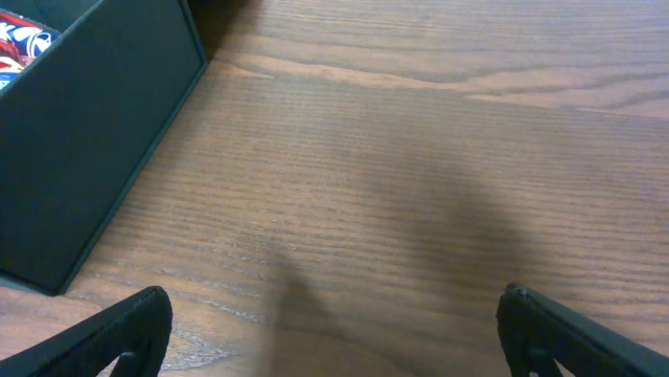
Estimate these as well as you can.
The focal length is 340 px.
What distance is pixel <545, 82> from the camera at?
approx. 0.245 m

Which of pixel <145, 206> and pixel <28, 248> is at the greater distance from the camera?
pixel <145, 206>

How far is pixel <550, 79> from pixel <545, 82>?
approx. 0.006 m

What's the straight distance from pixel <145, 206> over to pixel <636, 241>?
approx. 0.263 m

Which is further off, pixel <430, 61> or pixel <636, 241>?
pixel <430, 61>

